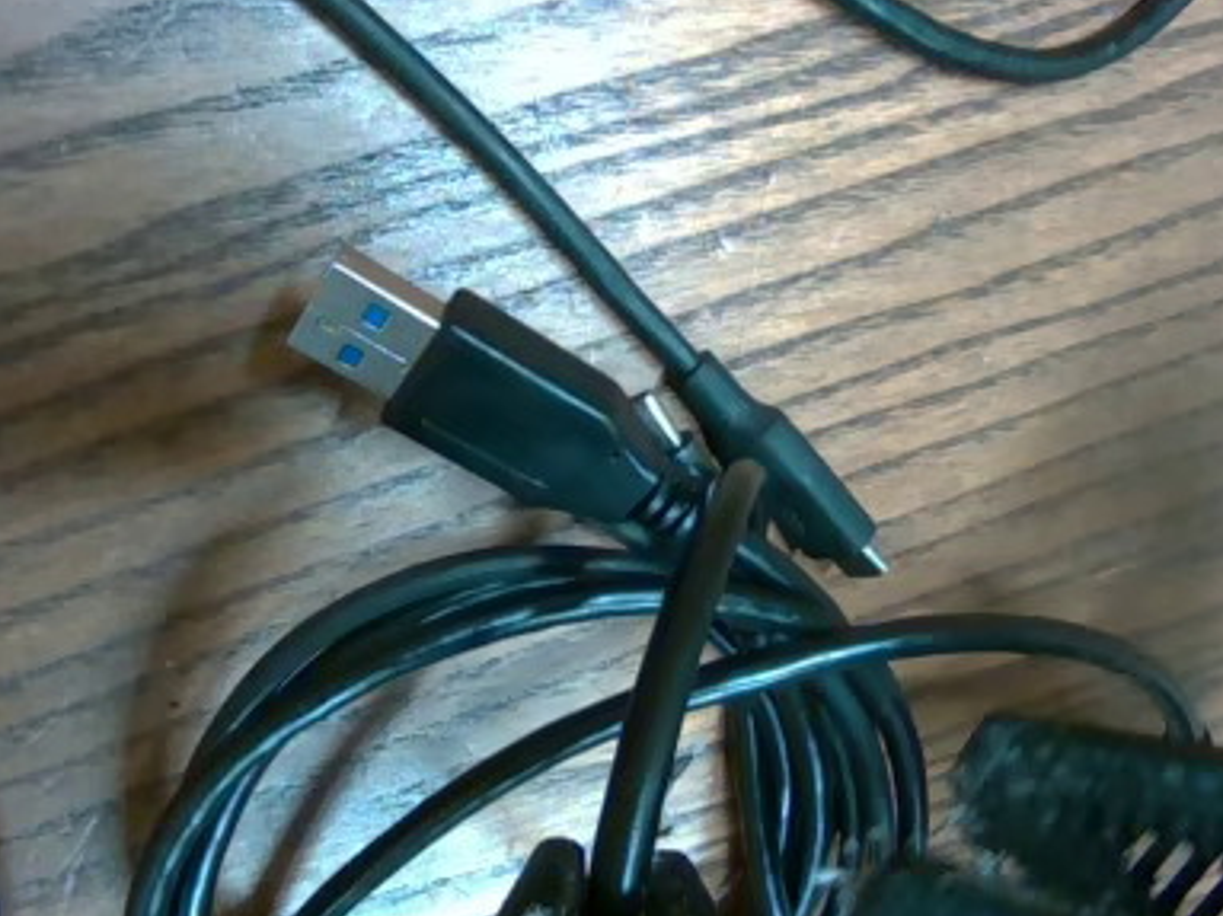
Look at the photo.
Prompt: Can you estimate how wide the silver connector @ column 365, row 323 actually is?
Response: 1.3 cm

